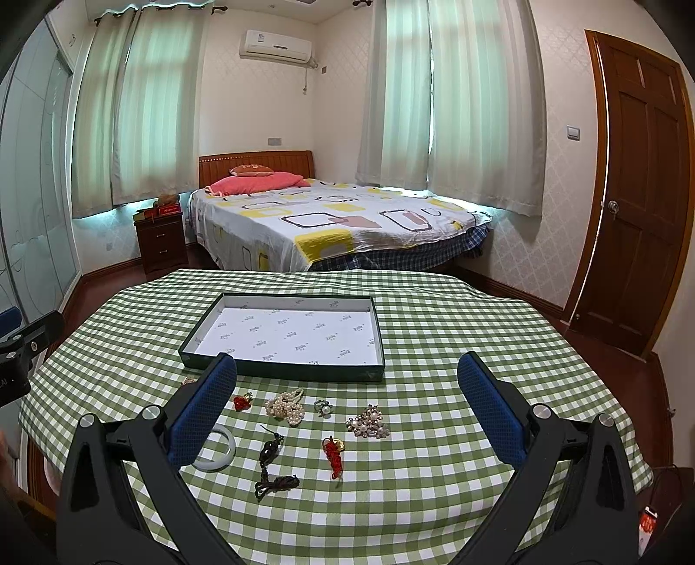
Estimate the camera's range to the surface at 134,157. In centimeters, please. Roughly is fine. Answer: 166 cm
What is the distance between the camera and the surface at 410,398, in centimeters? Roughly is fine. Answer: 35 cm
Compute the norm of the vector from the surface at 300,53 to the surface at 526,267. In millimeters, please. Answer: 3176 mm
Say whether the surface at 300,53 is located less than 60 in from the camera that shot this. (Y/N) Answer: N
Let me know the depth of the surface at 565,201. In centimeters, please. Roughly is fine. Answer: 121 cm
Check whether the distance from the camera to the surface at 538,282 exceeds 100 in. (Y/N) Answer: N
